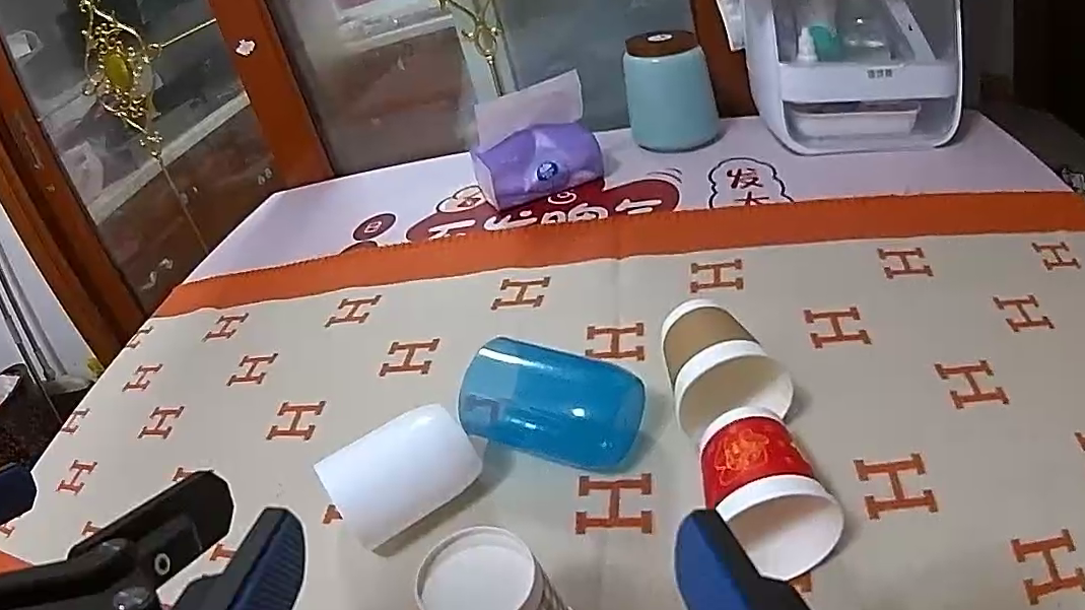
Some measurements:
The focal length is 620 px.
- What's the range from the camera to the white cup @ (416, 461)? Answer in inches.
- 14.2 inches
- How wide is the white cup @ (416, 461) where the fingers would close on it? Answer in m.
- 0.059 meters
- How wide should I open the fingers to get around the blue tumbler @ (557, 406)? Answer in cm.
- 6.4 centimeters
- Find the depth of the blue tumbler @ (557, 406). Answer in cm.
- 36.2 centimeters
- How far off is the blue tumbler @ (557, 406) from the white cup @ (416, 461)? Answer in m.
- 0.089 meters
